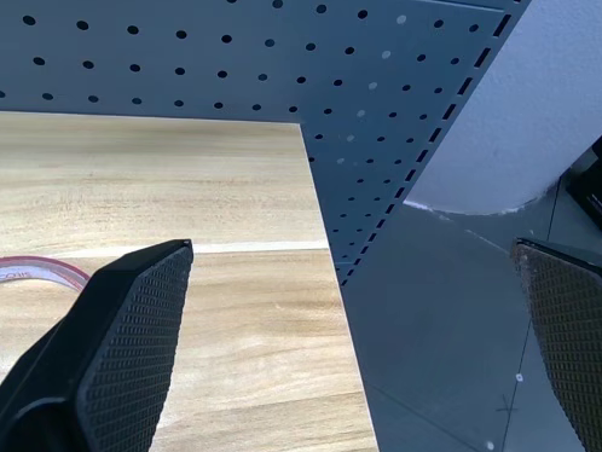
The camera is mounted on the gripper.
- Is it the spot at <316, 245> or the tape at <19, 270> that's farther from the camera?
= spot at <316, 245>
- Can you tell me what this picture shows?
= A gripper's dark textured fingers are held over a light wooden work surface, with a blue-grey perforated panel behind it and a grey floor off to the side.
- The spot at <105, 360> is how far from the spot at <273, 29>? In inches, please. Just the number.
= 9.7
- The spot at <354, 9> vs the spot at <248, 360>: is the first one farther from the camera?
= Yes
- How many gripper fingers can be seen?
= Two
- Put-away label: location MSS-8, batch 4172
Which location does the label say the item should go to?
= The label says it should go to location MSS-8.
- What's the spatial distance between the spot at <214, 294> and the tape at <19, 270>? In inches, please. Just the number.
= 3.5
